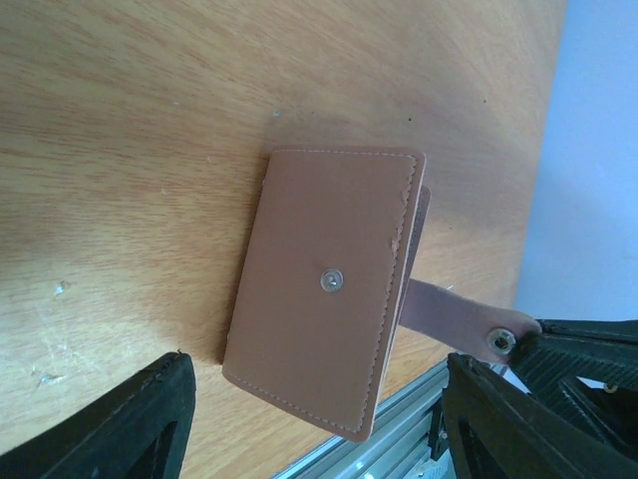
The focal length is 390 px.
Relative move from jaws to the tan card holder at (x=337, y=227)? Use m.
Right 0.007 m; up 0.008 m; forward 0.069 m.

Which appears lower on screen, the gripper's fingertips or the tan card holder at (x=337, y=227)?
The gripper's fingertips.

